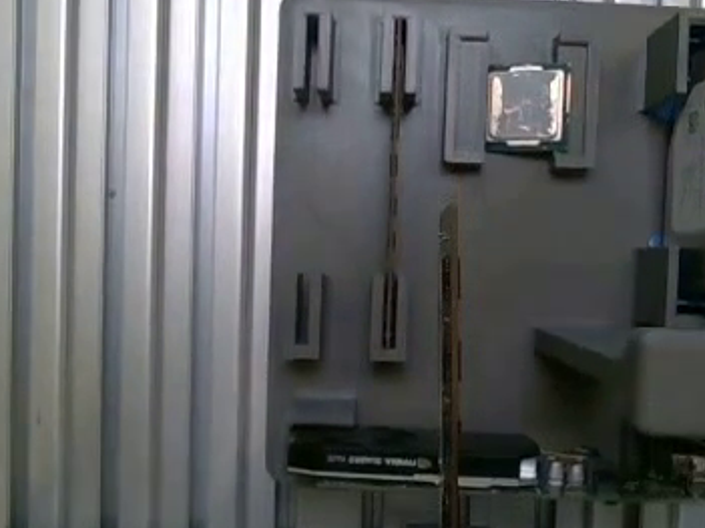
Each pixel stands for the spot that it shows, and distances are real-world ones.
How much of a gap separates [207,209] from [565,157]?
0.155 m

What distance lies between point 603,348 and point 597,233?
0.103 metres

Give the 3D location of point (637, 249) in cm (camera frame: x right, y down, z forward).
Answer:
(12.4, -0.6, 34.0)

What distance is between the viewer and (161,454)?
0.351 meters

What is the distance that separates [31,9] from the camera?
13.94 inches

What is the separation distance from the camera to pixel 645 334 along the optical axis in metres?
0.213

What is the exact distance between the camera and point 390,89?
324mm

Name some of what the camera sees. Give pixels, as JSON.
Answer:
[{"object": "ram", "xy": [450, 354]}]

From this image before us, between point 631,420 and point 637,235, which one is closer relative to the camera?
point 631,420

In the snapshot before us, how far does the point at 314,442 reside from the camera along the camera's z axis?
11.07 inches

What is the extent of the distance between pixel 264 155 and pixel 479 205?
0.096 metres

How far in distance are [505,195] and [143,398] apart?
0.595ft

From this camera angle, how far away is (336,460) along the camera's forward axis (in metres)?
0.275

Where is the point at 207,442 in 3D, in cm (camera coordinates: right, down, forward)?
(-6.4, 7.9, 35.1)

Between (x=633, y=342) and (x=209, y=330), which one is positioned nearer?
(x=633, y=342)

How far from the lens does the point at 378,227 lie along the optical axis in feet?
1.128

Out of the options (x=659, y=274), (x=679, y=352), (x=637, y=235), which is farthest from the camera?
(x=637, y=235)

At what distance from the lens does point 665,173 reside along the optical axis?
1.120ft
